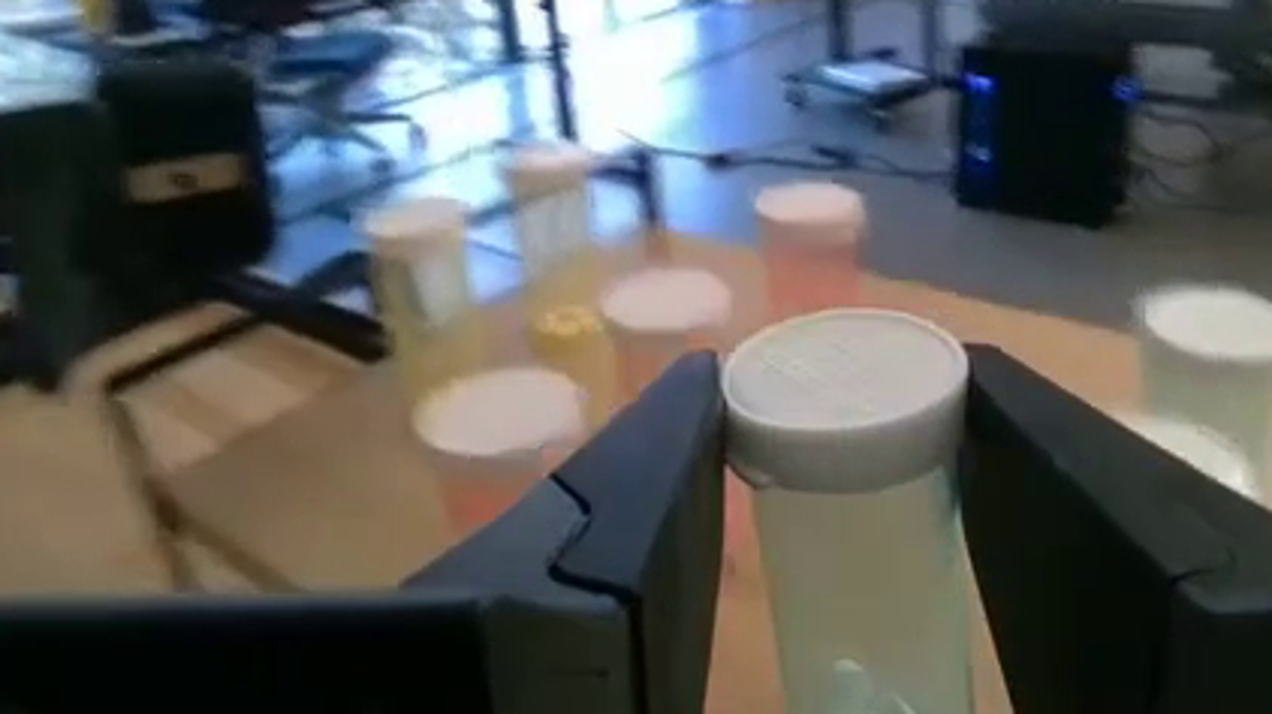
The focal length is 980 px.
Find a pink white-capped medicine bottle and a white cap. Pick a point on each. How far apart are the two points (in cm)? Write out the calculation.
Pink white-capped medicine bottle: pixel (812, 215), depth: about 23.8 cm
White cap: pixel (845, 381), depth: about 9.7 cm
Gap in the image plane: about 1.8 cm
Depth gap = 23.8 - 9.7 = 14.1 cm
Total distance = sqrt(gap in the image plane^2 + depth gap^2) = sqrt(1.8^2 + 14.1^2) = 14.2 cm
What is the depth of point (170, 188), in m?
0.258
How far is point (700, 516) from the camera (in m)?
0.082
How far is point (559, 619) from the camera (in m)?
0.046
